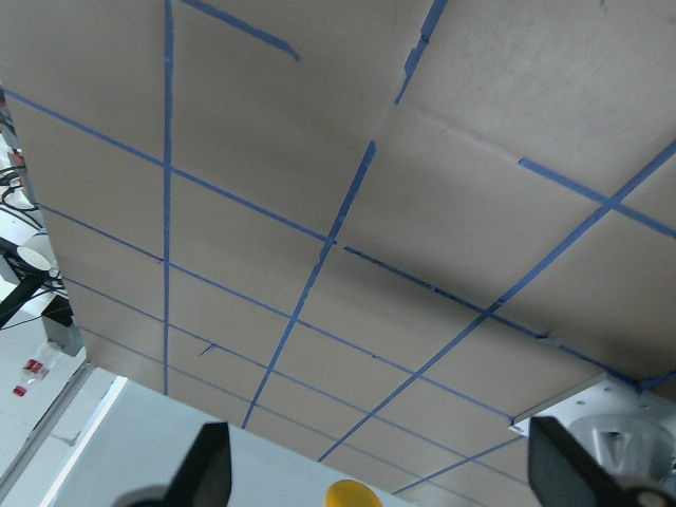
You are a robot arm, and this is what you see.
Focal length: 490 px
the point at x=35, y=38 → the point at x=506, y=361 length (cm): 76
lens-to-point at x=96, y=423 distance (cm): 220
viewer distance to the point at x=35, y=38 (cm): 56
